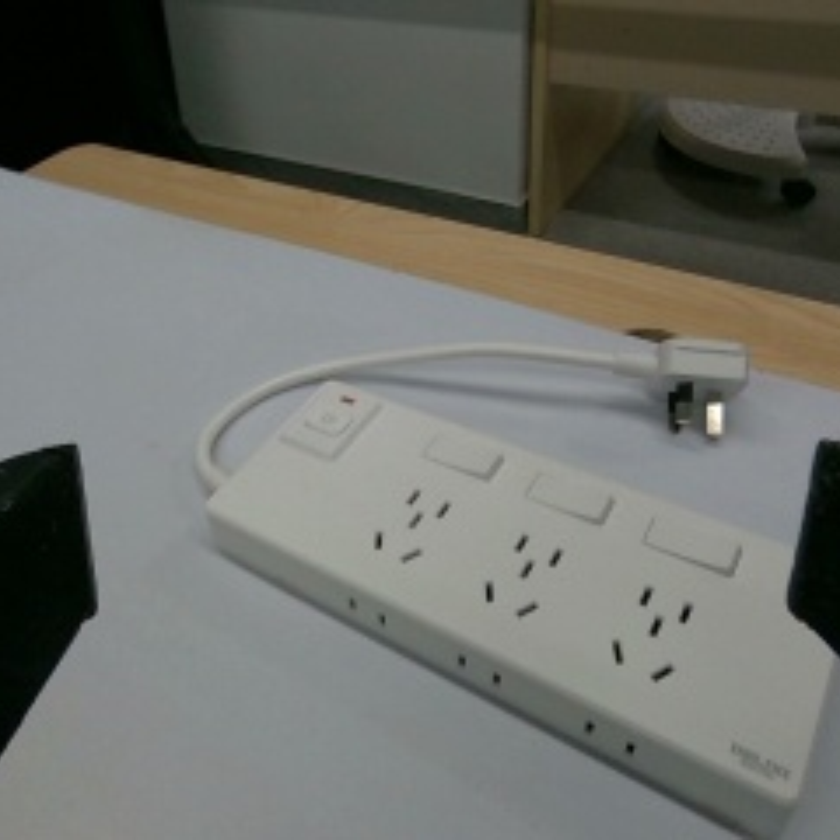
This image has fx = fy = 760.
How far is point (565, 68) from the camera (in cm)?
141.7
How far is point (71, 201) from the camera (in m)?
0.560
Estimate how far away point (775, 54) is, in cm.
122.6
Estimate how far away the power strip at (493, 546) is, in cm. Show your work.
Physical size ≈ 20.7 cm
Edge pixels: (281, 434), (816, 718)
Size in pixels = √((816 − 281)² + (718 − 434)²) = 606 px
Distance = focal length × physical size ÷ size in pixels = 760 × 20.7 ÷ 606 = 26.0 cm
